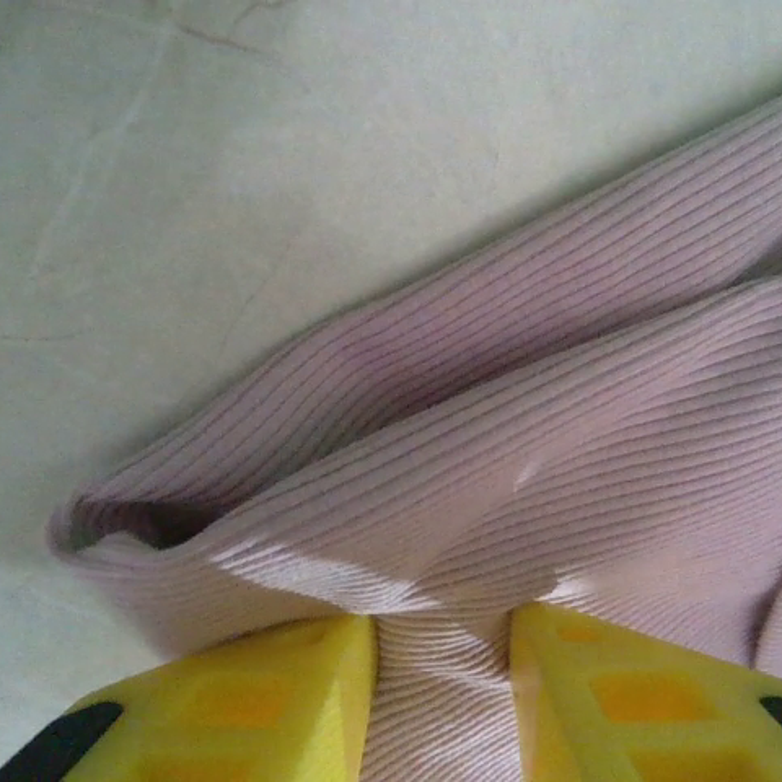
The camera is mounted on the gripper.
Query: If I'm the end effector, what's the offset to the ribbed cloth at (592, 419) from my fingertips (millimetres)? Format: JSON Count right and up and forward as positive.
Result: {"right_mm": 19, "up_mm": 36, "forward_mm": 0}
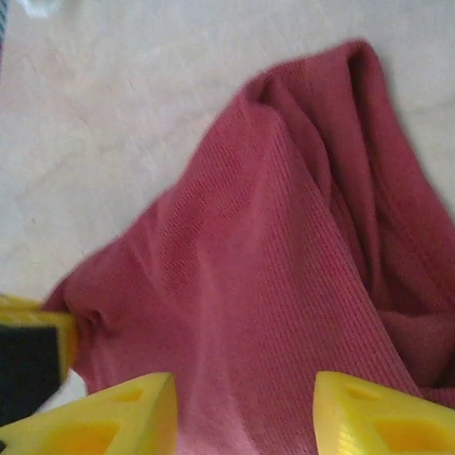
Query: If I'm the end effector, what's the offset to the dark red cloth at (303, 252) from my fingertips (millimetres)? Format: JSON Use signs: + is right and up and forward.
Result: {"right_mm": 20, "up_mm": 4, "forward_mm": 58}
